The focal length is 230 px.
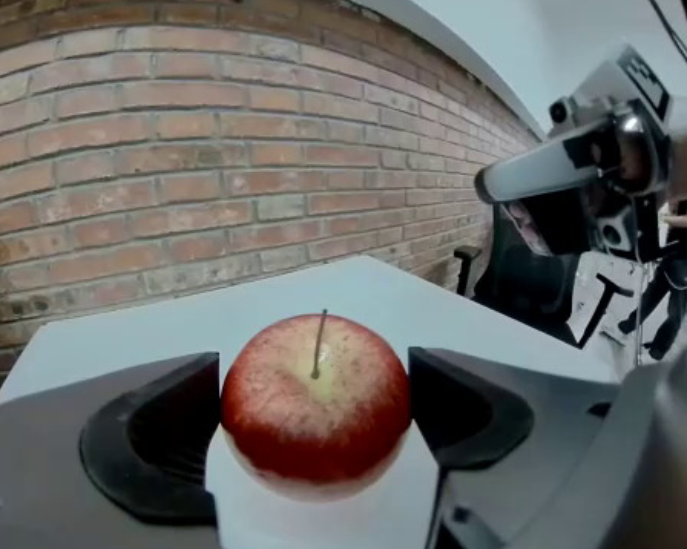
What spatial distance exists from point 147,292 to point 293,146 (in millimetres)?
418

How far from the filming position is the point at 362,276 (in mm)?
522

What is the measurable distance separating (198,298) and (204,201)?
189mm

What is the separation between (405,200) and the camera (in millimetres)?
699

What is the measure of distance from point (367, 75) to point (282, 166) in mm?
344

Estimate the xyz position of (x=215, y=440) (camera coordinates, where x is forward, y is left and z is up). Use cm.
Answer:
(18.6, 12.1, -17.0)

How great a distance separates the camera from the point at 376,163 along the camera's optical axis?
580 mm

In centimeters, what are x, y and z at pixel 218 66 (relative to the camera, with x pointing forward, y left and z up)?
(28.4, 22.0, 37.7)

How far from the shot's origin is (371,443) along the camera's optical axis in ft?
0.25

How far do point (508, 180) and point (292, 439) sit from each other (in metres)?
0.17

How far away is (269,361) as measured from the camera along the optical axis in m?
0.09

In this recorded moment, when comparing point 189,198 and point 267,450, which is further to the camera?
point 189,198

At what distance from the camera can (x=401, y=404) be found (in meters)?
0.09

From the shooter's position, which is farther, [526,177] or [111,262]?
[111,262]

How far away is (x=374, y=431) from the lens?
78mm

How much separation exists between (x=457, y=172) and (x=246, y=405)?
1033 mm

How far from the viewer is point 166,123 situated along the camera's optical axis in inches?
10.84

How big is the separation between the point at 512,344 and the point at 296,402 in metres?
0.36

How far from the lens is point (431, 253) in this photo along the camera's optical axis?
89.9 centimetres

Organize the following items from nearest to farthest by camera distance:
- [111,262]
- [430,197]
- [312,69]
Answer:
[111,262] → [312,69] → [430,197]

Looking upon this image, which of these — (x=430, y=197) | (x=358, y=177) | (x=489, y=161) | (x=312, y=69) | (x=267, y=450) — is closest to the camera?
(x=267, y=450)

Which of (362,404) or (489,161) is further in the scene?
(489,161)

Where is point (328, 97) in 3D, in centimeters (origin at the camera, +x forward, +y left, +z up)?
(43.4, 2.5, 40.0)
